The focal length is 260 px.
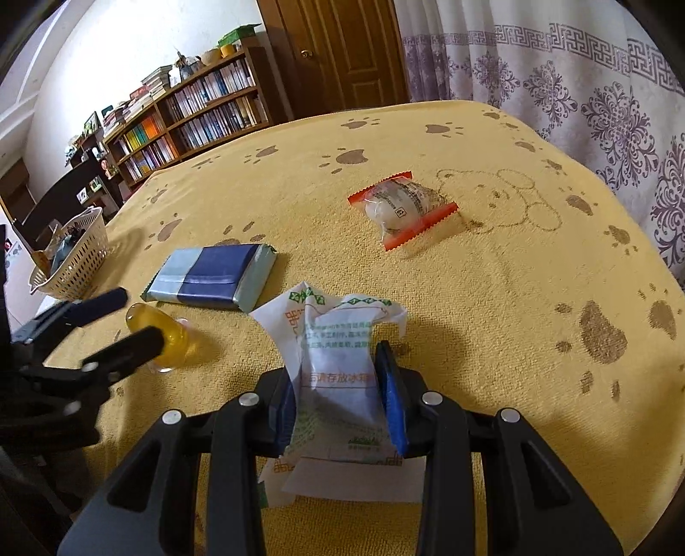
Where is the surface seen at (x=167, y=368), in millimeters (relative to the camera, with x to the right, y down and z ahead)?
(-122, 60, 148)

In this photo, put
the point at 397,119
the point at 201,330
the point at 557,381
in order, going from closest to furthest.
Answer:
1. the point at 557,381
2. the point at 201,330
3. the point at 397,119

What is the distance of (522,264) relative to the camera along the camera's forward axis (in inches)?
5.51

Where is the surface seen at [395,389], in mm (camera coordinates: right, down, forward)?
(18, 35, 79)

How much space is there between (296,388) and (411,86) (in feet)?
4.932

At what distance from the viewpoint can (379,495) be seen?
7.6cm

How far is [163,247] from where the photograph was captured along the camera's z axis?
0.255 m

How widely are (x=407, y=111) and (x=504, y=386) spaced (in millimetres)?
450

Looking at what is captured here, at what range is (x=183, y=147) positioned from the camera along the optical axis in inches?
59.79

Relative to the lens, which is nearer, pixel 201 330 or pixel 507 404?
pixel 507 404

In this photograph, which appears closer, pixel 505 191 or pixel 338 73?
pixel 505 191

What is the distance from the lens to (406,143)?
0.283 m

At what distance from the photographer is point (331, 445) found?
86 mm

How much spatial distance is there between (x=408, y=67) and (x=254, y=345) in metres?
1.481

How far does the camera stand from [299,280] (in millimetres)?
173

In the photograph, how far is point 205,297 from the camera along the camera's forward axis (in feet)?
0.537

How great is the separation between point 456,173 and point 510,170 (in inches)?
2.54

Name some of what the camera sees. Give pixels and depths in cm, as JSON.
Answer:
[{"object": "bookshelf", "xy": [193, 116], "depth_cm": 129.9}]
